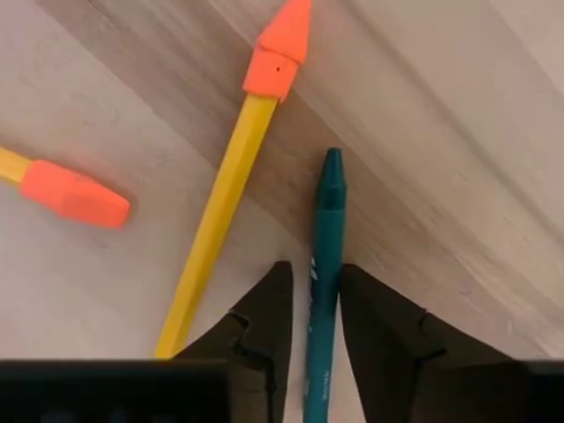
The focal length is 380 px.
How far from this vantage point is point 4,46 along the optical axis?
8.2cm

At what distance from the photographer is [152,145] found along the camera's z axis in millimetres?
89

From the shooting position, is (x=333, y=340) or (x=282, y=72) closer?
(x=282, y=72)

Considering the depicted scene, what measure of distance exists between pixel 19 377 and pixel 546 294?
0.119 m

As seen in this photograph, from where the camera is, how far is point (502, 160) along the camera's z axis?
9.1cm

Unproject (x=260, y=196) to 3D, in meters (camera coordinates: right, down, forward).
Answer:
(-0.005, -0.004, 0.093)

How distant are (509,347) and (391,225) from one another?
0.054 metres

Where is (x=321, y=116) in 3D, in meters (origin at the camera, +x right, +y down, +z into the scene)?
(0.009, -0.022, 0.087)

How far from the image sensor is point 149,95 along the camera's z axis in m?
0.085

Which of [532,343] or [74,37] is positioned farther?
[532,343]

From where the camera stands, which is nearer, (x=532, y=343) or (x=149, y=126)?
(x=149, y=126)

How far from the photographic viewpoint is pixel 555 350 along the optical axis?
0.360 ft

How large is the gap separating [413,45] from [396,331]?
0.196 ft

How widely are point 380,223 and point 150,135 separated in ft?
0.194

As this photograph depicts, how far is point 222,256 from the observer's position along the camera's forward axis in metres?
0.099

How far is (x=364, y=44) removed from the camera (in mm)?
82

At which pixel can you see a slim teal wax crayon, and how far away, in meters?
[320, 282], 0.097 meters

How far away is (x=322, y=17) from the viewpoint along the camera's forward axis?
0.263 feet
